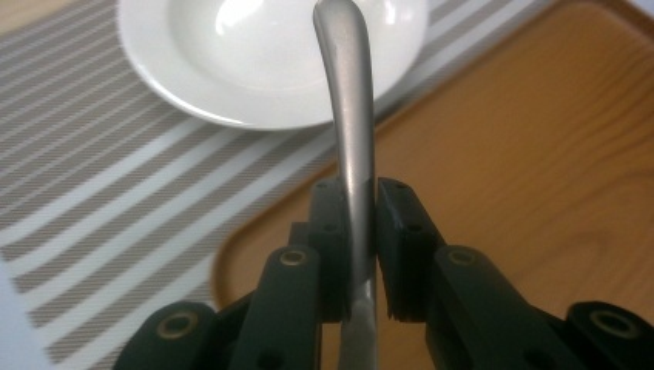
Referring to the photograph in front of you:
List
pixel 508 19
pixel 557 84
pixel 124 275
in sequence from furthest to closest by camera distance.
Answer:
pixel 508 19 > pixel 557 84 > pixel 124 275

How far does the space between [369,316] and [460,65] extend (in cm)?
22.9

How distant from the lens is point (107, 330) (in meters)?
0.18

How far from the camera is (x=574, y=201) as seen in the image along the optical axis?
21.8cm

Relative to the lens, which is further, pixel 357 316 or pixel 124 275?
pixel 124 275

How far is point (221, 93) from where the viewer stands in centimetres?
21.3

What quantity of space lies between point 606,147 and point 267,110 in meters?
0.23

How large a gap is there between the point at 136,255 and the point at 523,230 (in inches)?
9.40

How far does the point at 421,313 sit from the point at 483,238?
0.15 metres

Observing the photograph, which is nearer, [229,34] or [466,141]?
[466,141]

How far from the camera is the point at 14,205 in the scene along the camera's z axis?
208 millimetres

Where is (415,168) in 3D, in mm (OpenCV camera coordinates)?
(58, -11, 221)

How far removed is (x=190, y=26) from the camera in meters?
0.24

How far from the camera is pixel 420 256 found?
7.5 cm

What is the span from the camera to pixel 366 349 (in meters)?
0.08

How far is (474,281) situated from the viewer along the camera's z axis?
0.208ft

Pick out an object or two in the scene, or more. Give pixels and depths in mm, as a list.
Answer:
- silver metal utensil [347, 99]: 96 mm
- white plate [255, 53]: 247 mm
- wooden tray [525, 154]: 228 mm

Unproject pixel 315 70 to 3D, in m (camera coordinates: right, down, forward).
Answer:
(-0.009, -0.083, 0.241)
